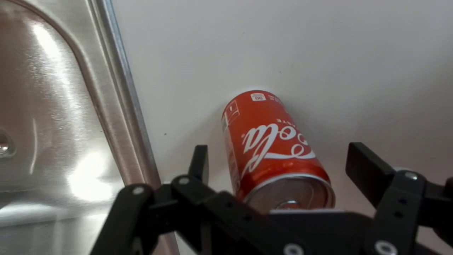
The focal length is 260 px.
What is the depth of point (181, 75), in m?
0.205
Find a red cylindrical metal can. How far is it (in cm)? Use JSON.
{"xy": [280, 181], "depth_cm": 13.4}
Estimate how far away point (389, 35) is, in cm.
20.5
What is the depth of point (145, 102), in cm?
21.5
